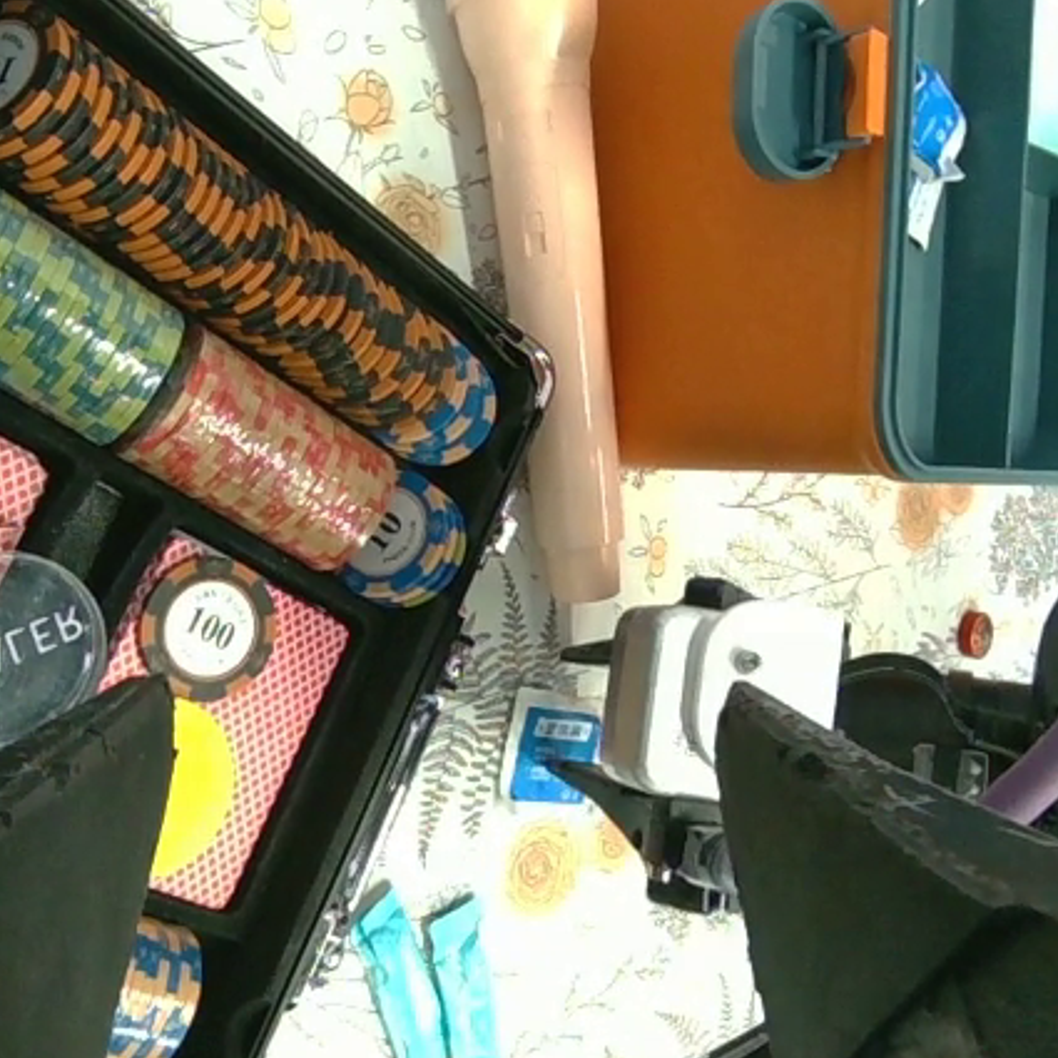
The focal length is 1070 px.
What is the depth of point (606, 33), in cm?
37.7
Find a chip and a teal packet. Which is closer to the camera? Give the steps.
Chip: at (207, 621), depth ≈ 29.4 cm
Teal packet: at (404, 994), depth ≈ 36.8 cm
Comparison: 29.4 < 36.8
Closer to the camera: chip
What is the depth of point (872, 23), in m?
0.292
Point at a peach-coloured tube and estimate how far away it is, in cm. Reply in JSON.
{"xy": [521, 6], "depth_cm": 32.4}
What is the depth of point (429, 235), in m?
0.357
